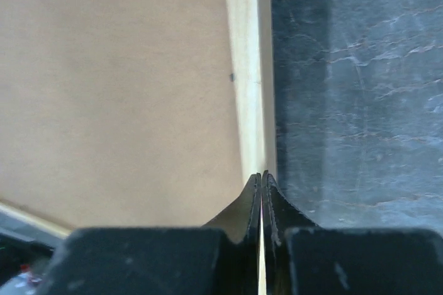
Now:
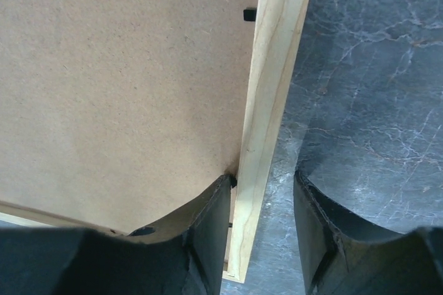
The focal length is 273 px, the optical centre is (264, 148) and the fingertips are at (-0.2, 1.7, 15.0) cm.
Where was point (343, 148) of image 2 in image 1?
[314, 135]
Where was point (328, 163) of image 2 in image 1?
[309, 148]
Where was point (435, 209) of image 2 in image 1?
[394, 175]
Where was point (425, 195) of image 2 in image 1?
[381, 163]
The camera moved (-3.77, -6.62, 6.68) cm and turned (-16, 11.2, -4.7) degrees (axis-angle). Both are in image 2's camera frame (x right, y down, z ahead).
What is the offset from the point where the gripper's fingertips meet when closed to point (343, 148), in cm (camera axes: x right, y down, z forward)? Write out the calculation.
In image 1: (314, 135)
Lens distortion: small
Corrected for the turn = (314, 135) rotated by (16, -11.2, 4.7) degrees = (265, 58)
Disparity in y = 58 − 148 = -90 px
Pixels from centre = 58 − 148 = -90 px
Depth = (focal length × move down − pixels from centre × move ahead) ÷ disparity = (273 × (-6.62) − (-90) × 6.68) ÷ (-90) = (-1807.26 − (-601.2)) ÷ (-90) = -1206.06 ÷ (-90) = 13.4 cm
Right of the camera = (x − centre x) × depth ÷ focal length = (343 − 264) × 13.4 ÷ 273 = 3.9 cm
Down from the camera = (y − centre y) × depth ÷ focal length = (148 − 148) × 13.4 ÷ 273 = 0.0 cm
From the fingertips = (right, down, depth) − fingertips = (3.9, 0.0, 13.4) − (-0.2, 1.7, 15.0) = (4.1, -1.7, -1.6) cm
If I closed now, would that point be between the fingertips? no
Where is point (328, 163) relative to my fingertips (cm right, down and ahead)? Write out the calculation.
In image 1: (309, 148)
Lens distortion: small
Corrected for the turn = (309, 148) rotated by (16, -11.2, 4.7) degrees = (259, 72)
Disparity in y = 72 − 163 = -91 px
Pixels from centre = 72 − 148 = -76 px
Depth = (focal length × move down − pixels from centre × move ahead) ÷ disparity = (273 × (-6.62) − (-76) × 6.68) ÷ (-91) = (-1807.26 − (-507.68)) ÷ (-91) = -1299.58 ÷ (-91) = 14.3 cm
Right of the camera = (x − centre x) × depth ÷ focal length = (328 − 264) × 14.3 ÷ 273 = 3.4 cm
Down from the camera = (y − centre y) × depth ÷ focal length = (163 − 148) × 14.3 ÷ 273 = 0.8 cm
From the fingertips = (right, down, depth) − fingertips = (3.4, 0.8, 14.3) − (-0.2, 1.7, 15.0) = (3.6, -0.9, -0.7) cm
If I closed now, would that point be between the fingertips? maybe
